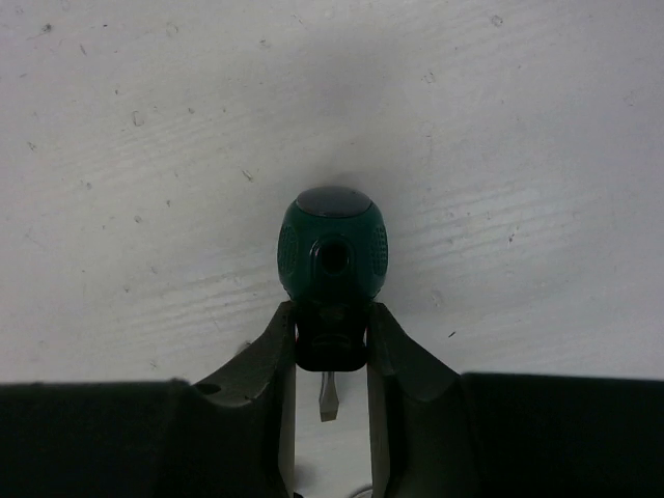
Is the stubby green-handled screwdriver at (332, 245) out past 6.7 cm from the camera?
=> Yes
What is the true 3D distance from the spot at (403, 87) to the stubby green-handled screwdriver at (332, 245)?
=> 5.4 cm
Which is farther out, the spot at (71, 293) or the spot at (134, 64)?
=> The spot at (71, 293)
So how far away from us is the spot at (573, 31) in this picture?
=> 11.8 cm
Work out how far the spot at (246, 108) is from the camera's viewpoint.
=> 12.8 cm
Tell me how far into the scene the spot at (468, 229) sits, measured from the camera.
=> 14.0 cm
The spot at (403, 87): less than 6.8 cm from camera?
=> No
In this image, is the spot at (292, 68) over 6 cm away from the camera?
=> Yes
